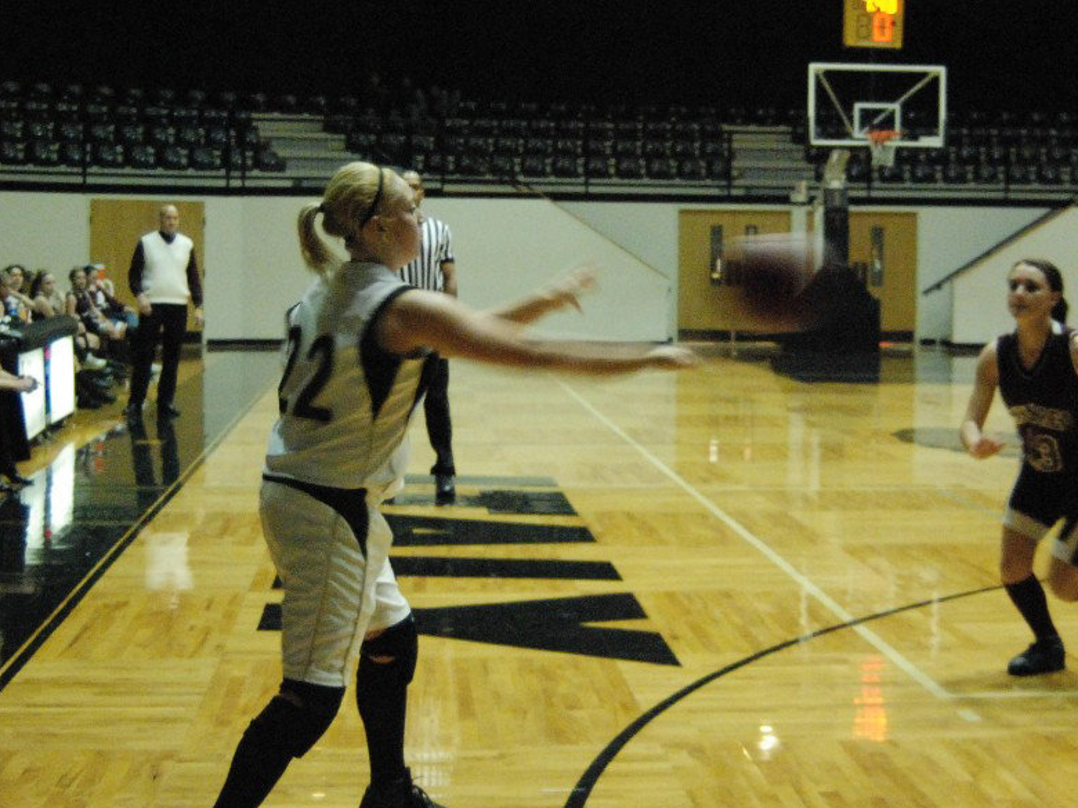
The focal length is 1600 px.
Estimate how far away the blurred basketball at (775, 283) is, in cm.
520.7
